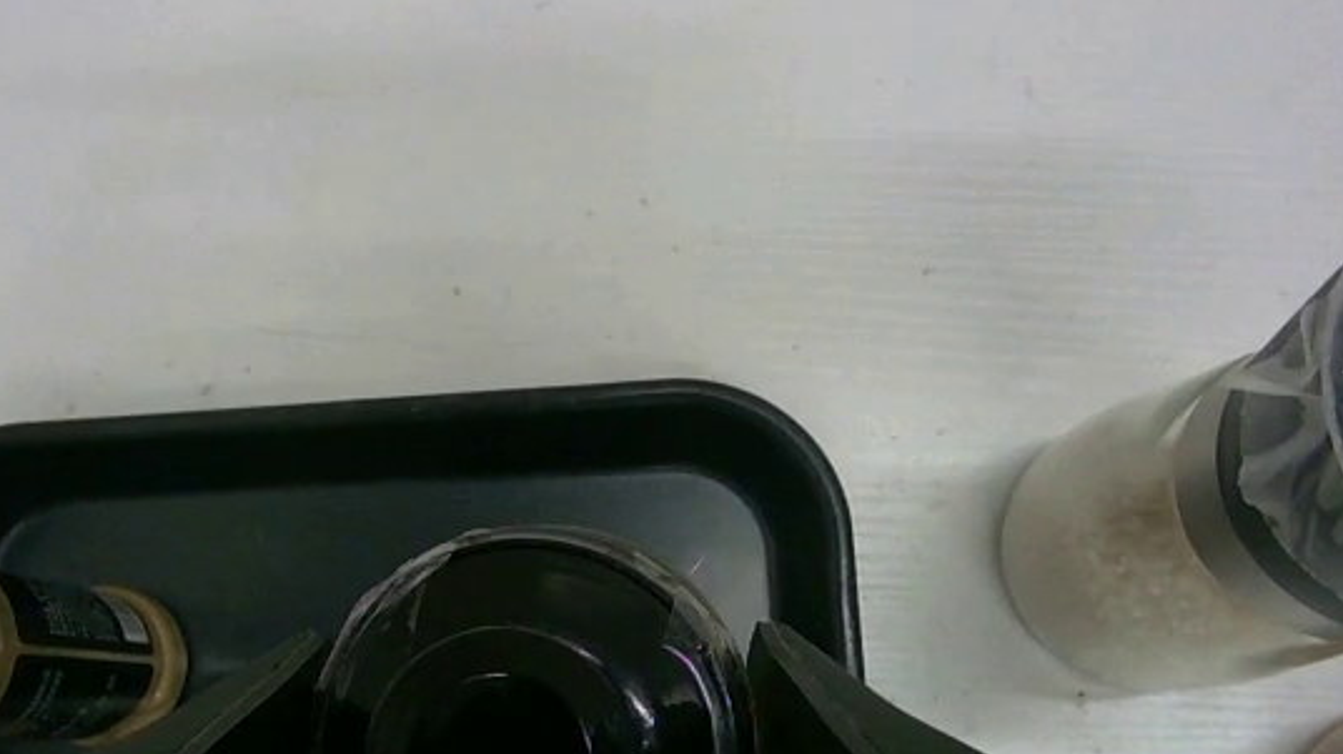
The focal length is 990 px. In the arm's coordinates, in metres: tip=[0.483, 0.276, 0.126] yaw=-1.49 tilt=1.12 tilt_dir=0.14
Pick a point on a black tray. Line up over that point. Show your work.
Black tray: at (256, 517)
Where the gripper would land: (542, 652)
Offset right in the image ≈ -0.090 m
Offset up in the image ≈ 0.048 m
Image right, in the arm's axes = (cos(yaw), sin(yaw)) = (cos(-1.49), sin(-1.49)) = (0.081, -0.997)
Image up, in the arm's axes = (-sin(yaw), cos(yaw)) = (0.997, 0.081)
Move = offset right · image right + offset up · image up = -0.090 · (0.081, -0.997) + 0.048 · (0.997, 0.081) = (0.041, 0.094) m
New position = tip + move = (0.483, 0.276) + (0.041, 0.094) = (0.524, 0.370) m
Length of the move = √(0.041² + 0.094²) = 0.103 m
Lined up to begin with (within 0.02 m)? 0.103 ≥ 0.02, so no
